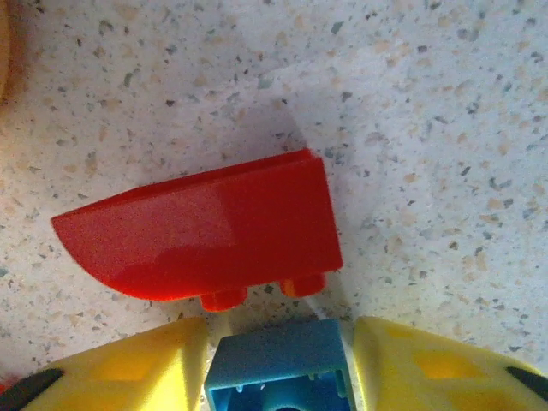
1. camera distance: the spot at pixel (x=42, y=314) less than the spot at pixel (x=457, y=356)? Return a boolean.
false
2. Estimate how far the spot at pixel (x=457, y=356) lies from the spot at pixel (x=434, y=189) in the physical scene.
about 3.9 cm
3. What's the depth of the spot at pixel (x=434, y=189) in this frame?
about 8.3 cm
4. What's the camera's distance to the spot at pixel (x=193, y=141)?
about 8.4 cm
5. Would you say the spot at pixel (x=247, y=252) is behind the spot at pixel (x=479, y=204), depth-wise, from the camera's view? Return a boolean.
false
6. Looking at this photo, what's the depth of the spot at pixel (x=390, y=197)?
about 8.4 cm
